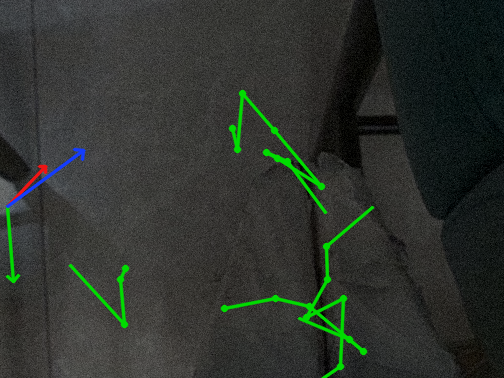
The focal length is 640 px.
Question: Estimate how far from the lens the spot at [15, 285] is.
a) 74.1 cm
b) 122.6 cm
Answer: a)

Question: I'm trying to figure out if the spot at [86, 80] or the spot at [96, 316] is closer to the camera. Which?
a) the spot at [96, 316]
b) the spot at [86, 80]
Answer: a)

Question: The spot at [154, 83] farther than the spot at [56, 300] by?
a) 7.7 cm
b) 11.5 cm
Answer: b)

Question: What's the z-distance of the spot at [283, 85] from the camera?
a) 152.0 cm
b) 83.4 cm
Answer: b)

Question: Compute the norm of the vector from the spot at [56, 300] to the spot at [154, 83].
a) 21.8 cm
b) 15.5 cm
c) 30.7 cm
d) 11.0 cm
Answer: c)

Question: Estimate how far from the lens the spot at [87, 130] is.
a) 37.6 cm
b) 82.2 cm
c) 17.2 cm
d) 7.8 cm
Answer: b)

